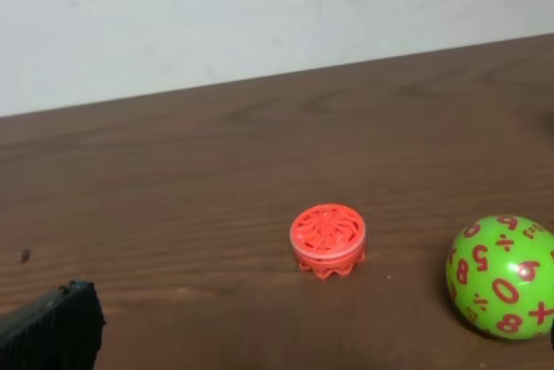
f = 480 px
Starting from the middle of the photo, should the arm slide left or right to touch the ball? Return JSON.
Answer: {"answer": "right"}
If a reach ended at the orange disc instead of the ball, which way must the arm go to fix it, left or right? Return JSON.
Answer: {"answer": "right"}
